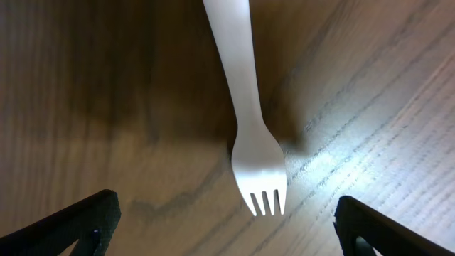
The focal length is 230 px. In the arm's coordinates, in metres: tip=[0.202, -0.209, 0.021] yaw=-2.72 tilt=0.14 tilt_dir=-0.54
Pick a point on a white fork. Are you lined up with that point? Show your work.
White fork: at (258, 157)
Where the gripper would land: (230, 172)
Error right in the image ≈ 0.014 m
Error up in the image ≈ 0.014 m
Image right, in the arm's axes = (cos(yaw), sin(yaw)) = (cos(-2.72), sin(-2.72)) = (-0.912, -0.409)
Image up, in the arm's axes = (-sin(yaw), cos(yaw)) = (0.409, -0.912)
Move = error right · image right + error up · image up = 0.014 · (-0.912, -0.409) + 0.014 · (0.409, -0.912) = (-0.007, -0.018) m
Target = tip + move = (0.202, -0.209) + (-0.007, -0.018) = (0.195, -0.227) m
Distance to move = √((-0.007)² + (-0.018)²) = 0.019 m
Lined up (within 0.02 m)? 0.019 < 0.02, so yes
